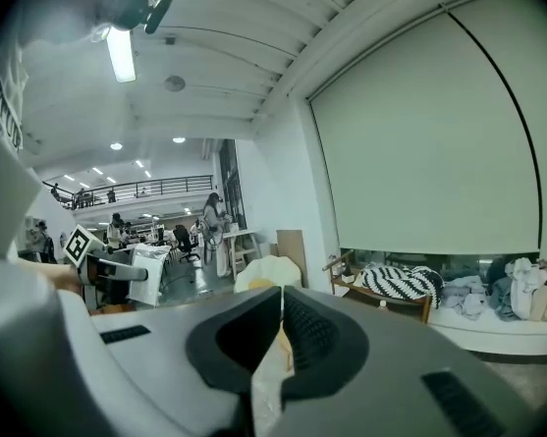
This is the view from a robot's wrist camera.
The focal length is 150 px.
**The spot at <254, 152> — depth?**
Roughly 2.64 metres.

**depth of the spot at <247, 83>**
That's 1.51 metres.

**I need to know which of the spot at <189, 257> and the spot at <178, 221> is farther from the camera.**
Looks like the spot at <178, 221>.

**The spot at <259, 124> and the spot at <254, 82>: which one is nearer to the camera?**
The spot at <254, 82> is nearer.

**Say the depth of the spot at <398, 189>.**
Depth: 0.93 metres.

